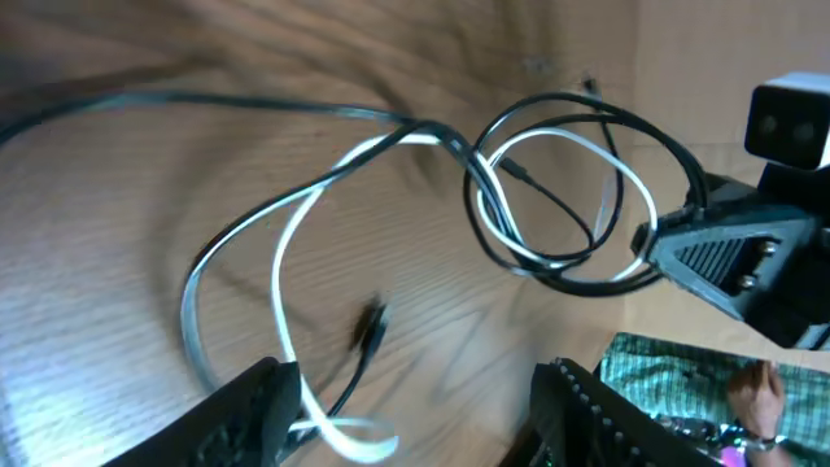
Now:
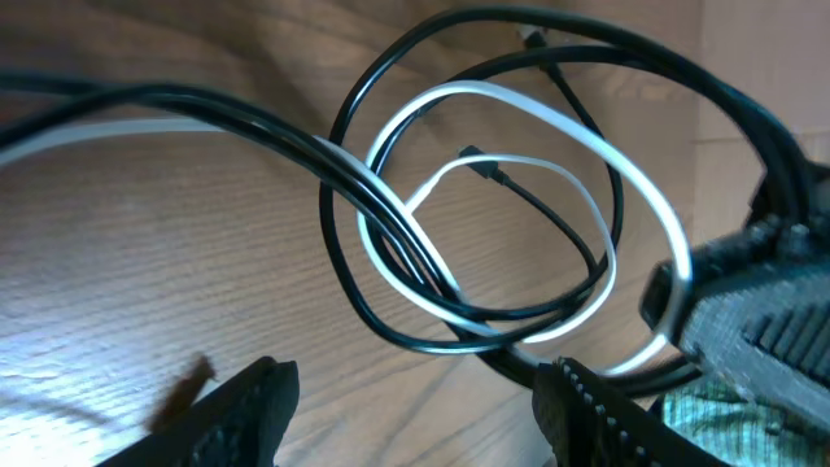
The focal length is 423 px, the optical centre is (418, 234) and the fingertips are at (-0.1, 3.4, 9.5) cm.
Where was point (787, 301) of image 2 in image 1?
[694, 241]
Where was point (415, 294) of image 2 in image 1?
[508, 240]
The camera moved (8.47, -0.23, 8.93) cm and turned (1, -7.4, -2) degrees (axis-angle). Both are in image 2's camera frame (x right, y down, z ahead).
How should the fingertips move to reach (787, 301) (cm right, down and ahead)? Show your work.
Same point in image 1: (694, 241)
Lens distortion: small
Without the rotation = (694, 241) rotated by (-1, 7.4, 2) degrees = (779, 261)
Disparity in y = 261 - 301 = -40 px
Pixels from centre = 261 - 234 = 27 px
Depth = (focal length * move down - pixels from centre * move ahead) / disparity = (423 * (-0.23) - 27 * 8.93) / (-40) = (-97.29 - 241.11) / (-40) = -338.4 / (-40) = 8.5 cm
Right of the camera = (x - centre x) * depth / focal length = (787 - 418) * 8.5 / 423 = 7.4 cm
Down from the camera = (y - centre y) * depth / focal length = (301 - 234) * 8.5 / 423 = 1.3 cm
Offset = (right, down, depth) - fingertips = (7.4, 1.3, 8.5) - (-0.1, 3.4, 9.5) = (7.5, -2.1, -1.0) cm
Between the fingers? no
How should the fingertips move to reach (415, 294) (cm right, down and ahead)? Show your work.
Same point in image 1: (508, 240)
Lens distortion: small
Without the rotation = (508, 240) rotated by (-1, 7.4, 2) degrees = (567, 252)
Disparity in x = 567 - 415 = 152 px
Pixels from centre = 567 - 418 = 149 px
Depth = (focal length * move right - pixels from centre * move ahead) / disparity = (423 * 8.47 - 149 * 8.93) / 152 = (3582.81 - 1330.57) / 152 = 2252.24 / 152 = 14.8 cm
Right of the camera = (x - centre x) * depth / focal length = (415 - 418) * 14.8 / 423 = -0.1 cm
Down from the camera = (y - centre y) * depth / focal length = (294 - 234) * 14.8 / 423 = 2.1 cm
Offset = (right, down, depth) - fingertips = (-0.1, 2.1, 14.8) - (-0.1, 3.4, 9.5) = (0.0, -1.3, 5.3) cm
Between the fingers? no
